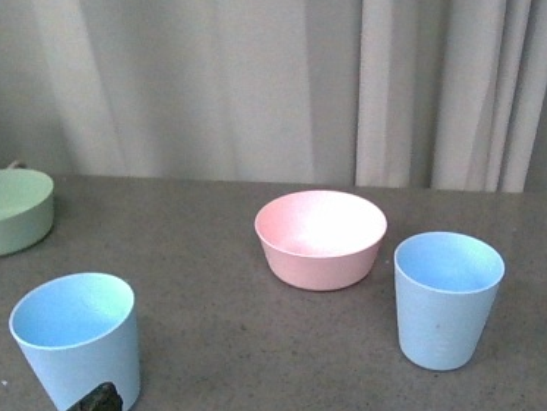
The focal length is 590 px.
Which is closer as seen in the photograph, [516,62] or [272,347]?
[272,347]

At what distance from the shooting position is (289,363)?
43.9 cm

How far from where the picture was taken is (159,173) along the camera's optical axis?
766mm

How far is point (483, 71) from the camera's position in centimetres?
59.4

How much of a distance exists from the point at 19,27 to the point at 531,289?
0.63 m

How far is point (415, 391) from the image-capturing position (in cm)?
40.6

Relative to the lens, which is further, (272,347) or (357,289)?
(357,289)

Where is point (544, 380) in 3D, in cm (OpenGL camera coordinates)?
(20.1, -12.9, -40.9)

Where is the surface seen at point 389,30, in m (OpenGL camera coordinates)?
(0.116, 0.173, -0.593)

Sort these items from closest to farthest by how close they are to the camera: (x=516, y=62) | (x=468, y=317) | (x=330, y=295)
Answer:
(x=468, y=317)
(x=330, y=295)
(x=516, y=62)

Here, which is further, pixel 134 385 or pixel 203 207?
pixel 203 207

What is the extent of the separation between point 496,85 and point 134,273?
1.347ft

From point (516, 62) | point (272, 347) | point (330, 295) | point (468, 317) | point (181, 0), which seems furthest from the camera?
point (181, 0)

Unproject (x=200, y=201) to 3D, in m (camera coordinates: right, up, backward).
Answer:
(-0.084, 0.003, -0.685)

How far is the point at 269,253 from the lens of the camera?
524mm

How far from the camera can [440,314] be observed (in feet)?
1.27

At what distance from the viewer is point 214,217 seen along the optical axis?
0.65 m

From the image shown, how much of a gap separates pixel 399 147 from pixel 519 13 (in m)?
0.19

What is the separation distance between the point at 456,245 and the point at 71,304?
0.938ft

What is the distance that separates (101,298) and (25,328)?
2.12 inches

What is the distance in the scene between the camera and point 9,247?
1.955 ft

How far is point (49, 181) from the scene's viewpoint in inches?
25.26

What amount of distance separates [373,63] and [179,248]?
0.28 metres
